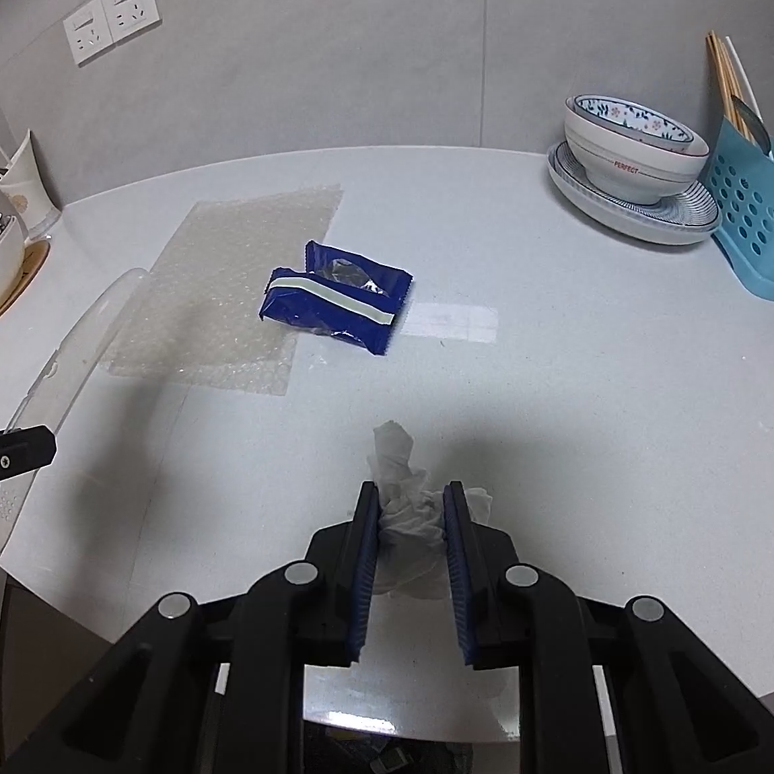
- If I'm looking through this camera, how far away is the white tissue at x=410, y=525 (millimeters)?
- The depth is 116 mm.
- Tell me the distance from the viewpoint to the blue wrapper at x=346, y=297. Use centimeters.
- It's 26.9 cm away.
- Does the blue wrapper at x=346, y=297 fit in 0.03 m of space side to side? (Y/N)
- N
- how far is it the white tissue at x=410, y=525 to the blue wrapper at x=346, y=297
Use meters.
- I get 0.189 m.
